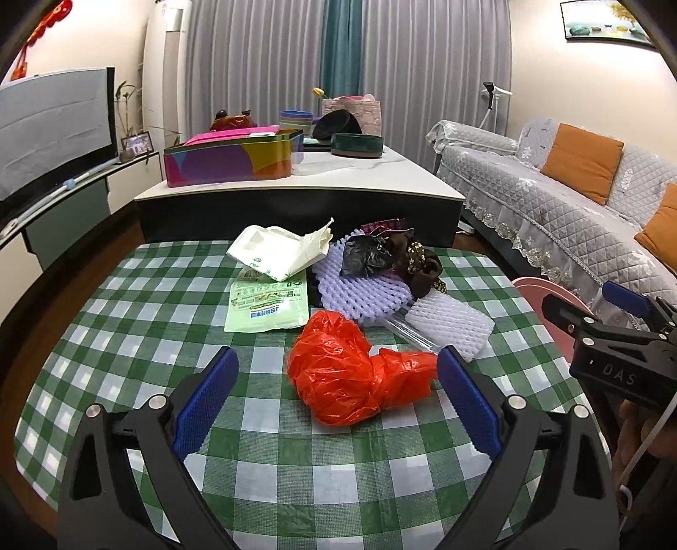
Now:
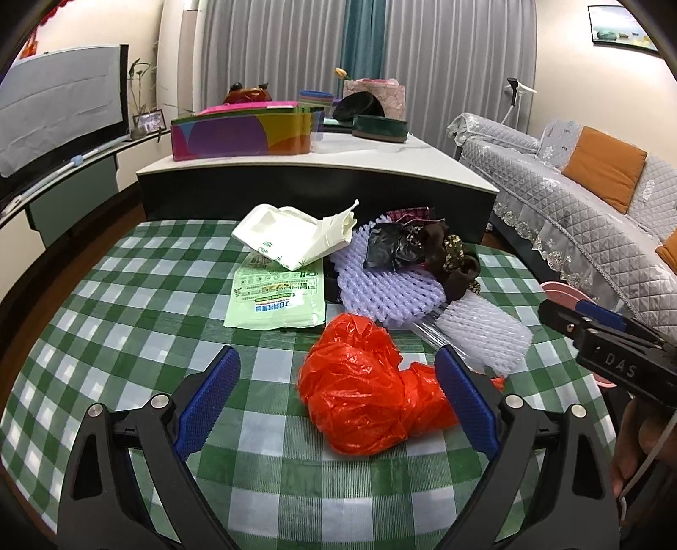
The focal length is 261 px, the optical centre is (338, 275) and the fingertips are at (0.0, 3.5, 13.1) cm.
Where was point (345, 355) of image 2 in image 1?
[321, 340]
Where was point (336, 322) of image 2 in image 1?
[314, 317]
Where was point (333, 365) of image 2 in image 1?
[312, 349]
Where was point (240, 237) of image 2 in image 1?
[234, 255]
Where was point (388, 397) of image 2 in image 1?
[358, 373]
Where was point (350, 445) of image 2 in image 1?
[331, 415]
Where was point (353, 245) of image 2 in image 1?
[331, 256]
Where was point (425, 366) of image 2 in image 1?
[392, 351]
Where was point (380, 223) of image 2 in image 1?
[354, 236]
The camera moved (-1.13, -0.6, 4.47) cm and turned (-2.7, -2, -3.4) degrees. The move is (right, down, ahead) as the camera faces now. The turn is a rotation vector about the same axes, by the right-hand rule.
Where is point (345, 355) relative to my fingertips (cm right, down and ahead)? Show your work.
Match in image 1: (321, 340)
Lens distortion: small
Corrected for the turn = (321, 340) rotated by (2.7, 2, 3.4) degrees = (327, 326)
Parallax in y = 326 - 355 = -29 px
Pixels from centre = 326 - 275 = 51 px
Depth = (focal length * move down - pixels from centre * move ahead) / parallax = (261 * (-0.6) - 51 * 4.47) / (-29) = (-156.6 - 227.97) / (-29) = -384.57 / (-29) = 13.3 cm
Right of the camera = (x - centre x) * depth / focal length = (345 - 338) * 13.3 / 261 = 0.4 cm
Down from the camera = (y - centre y) * depth / focal length = (355 - 275) * 13.3 / 261 = 4.1 cm
From the fingertips = (right, down, depth) - fingertips = (0.4, 4.1, 13.3) - (0.0, 3.5, 13.1) = (0.4, 0.6, 0.2) cm
Between the fingers? yes
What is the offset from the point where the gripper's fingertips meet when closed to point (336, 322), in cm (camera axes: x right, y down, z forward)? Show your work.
Match in image 1: (314, 317)
Lens distortion: small
Corrected for the turn = (314, 317) rotated by (2.7, 2, 3.4) degrees = (321, 303)
Parallax in y = 303 - 322 = -19 px
Pixels from centre = 303 - 275 = 28 px
Depth = (focal length * move down - pixels from centre * move ahead) / parallax = (261 * (-0.6) - 28 * 4.47) / (-19) = (-156.6 - 125.16) / (-19) = -281.76 / (-19) = 14.8 cm
Right of the camera = (x - centre x) * depth / focal length = (336 - 338) * 14.8 / 261 = -0.1 cm
Down from the camera = (y - centre y) * depth / focal length = (322 - 275) * 14.8 / 261 = 2.7 cm
From the fingertips = (right, down, depth) - fingertips = (-0.1, 2.7, 14.8) - (0.0, 3.5, 13.1) = (-0.1, -0.8, 1.7) cm
Between the fingers? no
